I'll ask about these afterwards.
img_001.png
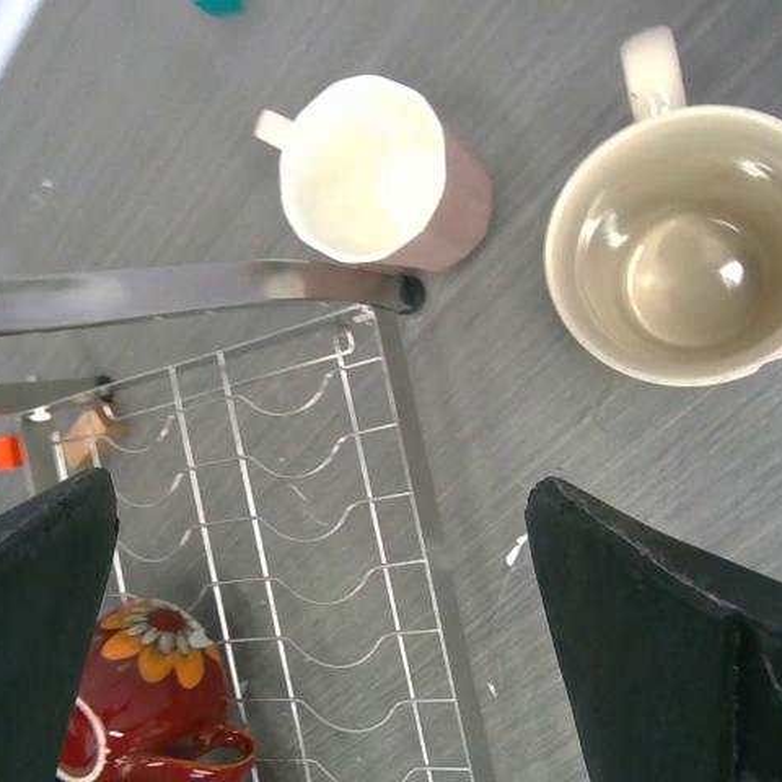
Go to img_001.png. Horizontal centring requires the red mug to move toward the right.
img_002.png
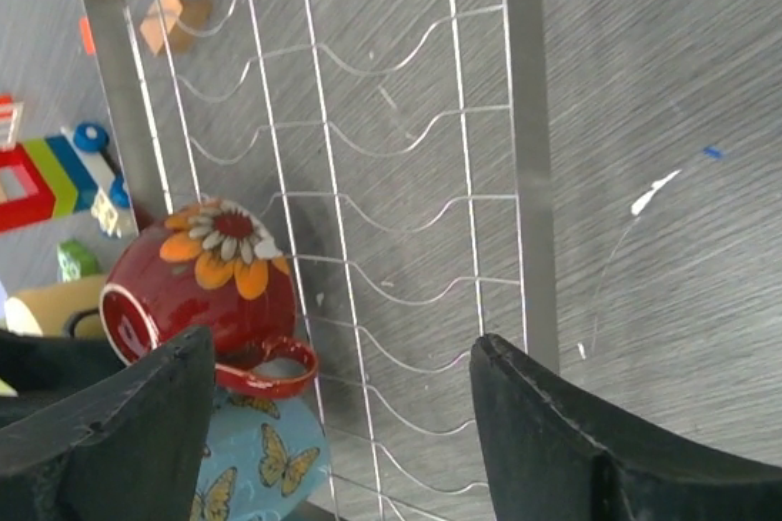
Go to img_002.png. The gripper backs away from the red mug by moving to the right.
